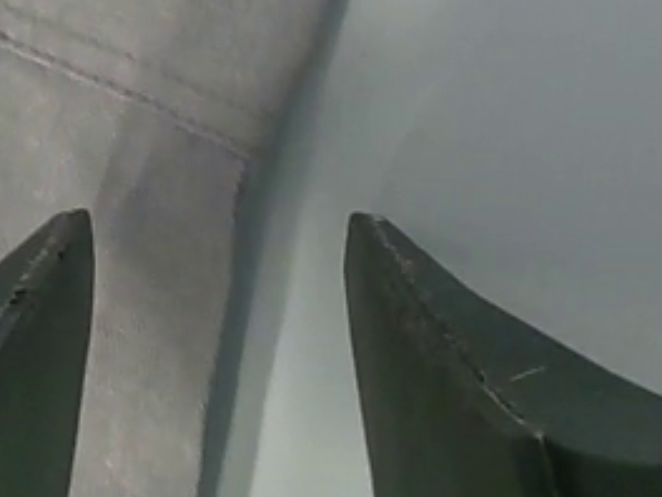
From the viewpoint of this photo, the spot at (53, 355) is 113 millimeters away.
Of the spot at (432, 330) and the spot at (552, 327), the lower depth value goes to the spot at (432, 330).
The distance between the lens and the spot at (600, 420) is 78 millimeters.
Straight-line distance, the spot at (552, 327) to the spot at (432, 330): 51 millimeters.
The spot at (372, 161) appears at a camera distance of 151 millimeters.
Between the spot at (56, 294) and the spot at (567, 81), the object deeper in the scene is the spot at (567, 81).
